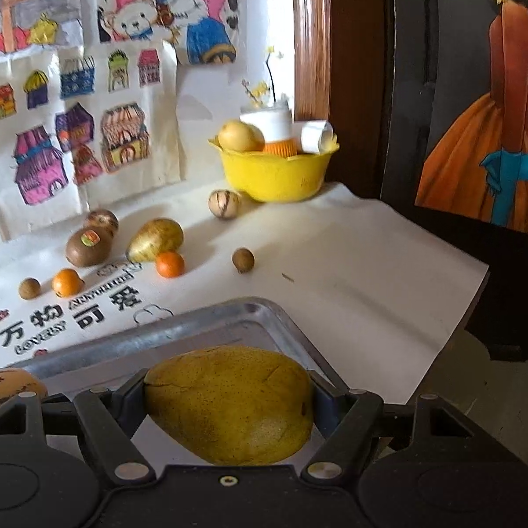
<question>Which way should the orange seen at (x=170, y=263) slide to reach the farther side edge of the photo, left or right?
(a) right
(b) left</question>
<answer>(a) right</answer>
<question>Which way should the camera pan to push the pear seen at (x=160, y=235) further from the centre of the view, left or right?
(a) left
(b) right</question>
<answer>(b) right</answer>
